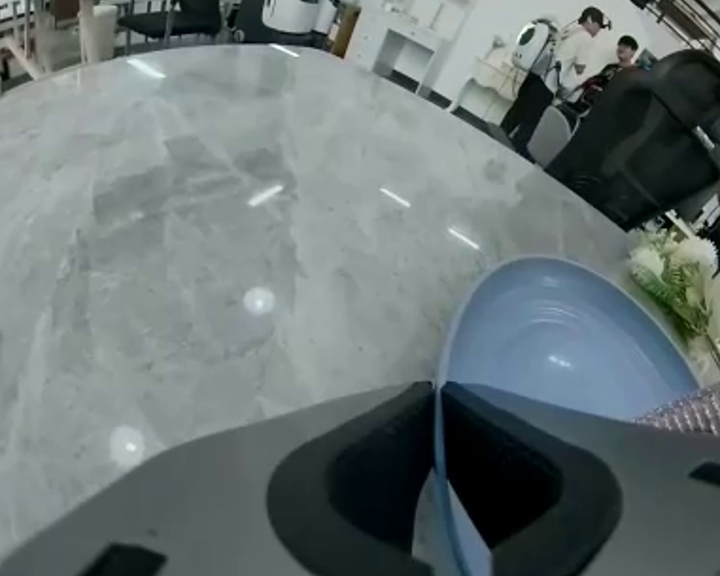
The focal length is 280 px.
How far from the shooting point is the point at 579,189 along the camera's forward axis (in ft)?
1.978

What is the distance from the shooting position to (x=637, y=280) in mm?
245

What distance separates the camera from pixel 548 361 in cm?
15.5

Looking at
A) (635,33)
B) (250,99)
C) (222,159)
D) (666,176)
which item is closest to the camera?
(222,159)

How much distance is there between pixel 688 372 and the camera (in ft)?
0.440

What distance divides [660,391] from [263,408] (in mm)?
277

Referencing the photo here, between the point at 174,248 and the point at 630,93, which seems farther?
the point at 630,93

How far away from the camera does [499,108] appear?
2.561 m

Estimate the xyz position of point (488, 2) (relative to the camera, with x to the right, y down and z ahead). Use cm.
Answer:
(117.0, -299.1, 188.8)

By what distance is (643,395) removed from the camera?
15.1cm

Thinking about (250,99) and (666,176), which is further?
(666,176)

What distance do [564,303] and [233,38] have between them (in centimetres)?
355.3

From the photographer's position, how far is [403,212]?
0.212 meters

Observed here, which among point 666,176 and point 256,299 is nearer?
point 256,299

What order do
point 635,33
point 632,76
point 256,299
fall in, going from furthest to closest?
point 635,33 > point 632,76 > point 256,299

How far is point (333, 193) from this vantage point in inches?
7.91

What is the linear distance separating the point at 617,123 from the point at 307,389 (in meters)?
0.766

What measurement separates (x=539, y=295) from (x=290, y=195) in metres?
0.183

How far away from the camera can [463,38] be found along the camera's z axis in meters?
2.238

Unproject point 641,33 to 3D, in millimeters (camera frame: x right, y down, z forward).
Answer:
(2918, -2771, 1350)

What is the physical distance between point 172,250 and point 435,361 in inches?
5.74

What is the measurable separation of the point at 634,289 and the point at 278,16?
11.004 ft

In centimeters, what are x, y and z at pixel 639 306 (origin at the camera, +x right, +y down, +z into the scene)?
(22.6, 2.5, 16.6)
